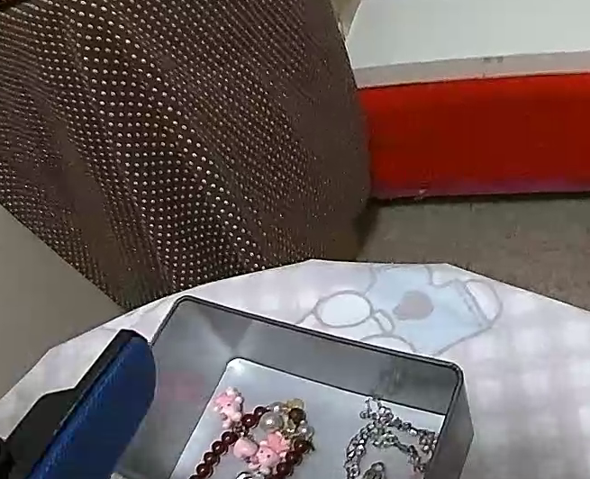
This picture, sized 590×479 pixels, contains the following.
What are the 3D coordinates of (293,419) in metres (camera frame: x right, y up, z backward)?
(-0.003, -0.093, -0.279)

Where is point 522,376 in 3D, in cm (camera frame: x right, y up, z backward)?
(11.1, -7.1, -25.6)

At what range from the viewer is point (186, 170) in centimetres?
63.7

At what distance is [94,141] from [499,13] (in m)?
0.830

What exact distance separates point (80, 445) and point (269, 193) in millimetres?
696

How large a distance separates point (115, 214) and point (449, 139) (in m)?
0.640

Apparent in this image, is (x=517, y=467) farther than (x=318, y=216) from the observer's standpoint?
No

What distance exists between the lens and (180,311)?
0.888 ft

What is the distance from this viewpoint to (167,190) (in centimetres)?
65.8

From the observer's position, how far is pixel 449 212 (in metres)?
1.217

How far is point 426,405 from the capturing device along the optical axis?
251mm

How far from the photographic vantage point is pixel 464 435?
8.90 inches

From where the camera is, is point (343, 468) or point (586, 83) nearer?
point (343, 468)

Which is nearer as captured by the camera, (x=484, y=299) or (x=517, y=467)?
(x=517, y=467)

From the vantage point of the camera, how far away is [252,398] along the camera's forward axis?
0.297 m

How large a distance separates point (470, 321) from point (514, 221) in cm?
94.5

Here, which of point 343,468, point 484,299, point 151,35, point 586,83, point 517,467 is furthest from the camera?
point 586,83

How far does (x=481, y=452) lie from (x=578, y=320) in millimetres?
87

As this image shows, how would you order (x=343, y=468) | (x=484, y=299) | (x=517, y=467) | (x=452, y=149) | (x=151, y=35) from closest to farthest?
(x=517, y=467), (x=343, y=468), (x=484, y=299), (x=151, y=35), (x=452, y=149)

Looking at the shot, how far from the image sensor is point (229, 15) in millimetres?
689

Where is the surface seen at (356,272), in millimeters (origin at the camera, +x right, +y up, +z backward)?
(36, -20, -331)

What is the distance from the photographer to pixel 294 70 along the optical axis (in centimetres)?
82.7

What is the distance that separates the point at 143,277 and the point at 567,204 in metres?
0.890
